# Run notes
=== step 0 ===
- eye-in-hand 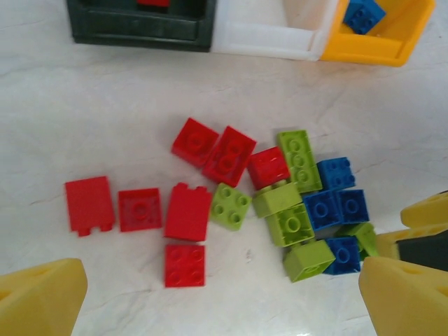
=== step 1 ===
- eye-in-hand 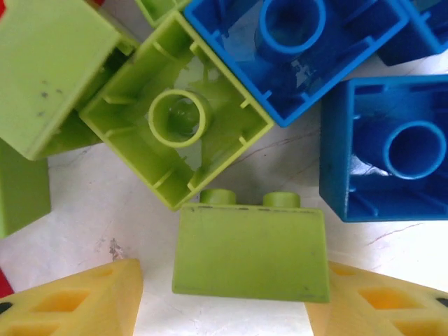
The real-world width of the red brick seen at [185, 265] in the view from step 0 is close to three centimetres.
